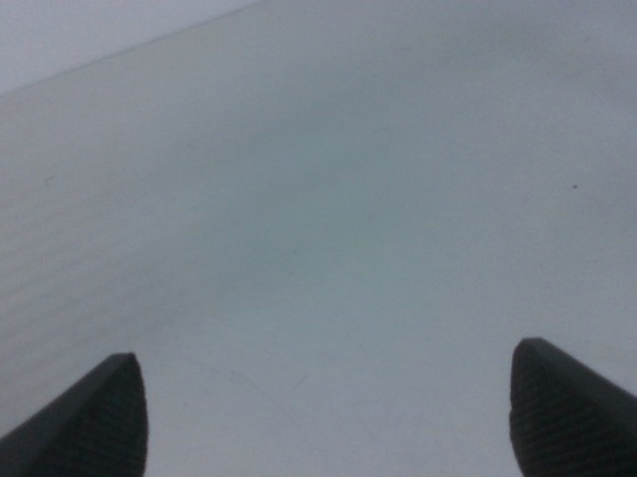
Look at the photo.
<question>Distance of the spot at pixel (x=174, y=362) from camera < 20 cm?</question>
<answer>No.</answer>
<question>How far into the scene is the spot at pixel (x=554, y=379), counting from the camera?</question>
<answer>10.1 cm.</answer>
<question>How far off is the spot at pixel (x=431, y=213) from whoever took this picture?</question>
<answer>47.3 cm.</answer>
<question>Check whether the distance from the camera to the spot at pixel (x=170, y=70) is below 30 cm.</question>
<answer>No.</answer>
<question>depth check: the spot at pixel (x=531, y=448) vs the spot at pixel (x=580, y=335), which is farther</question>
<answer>The spot at pixel (x=580, y=335).</answer>
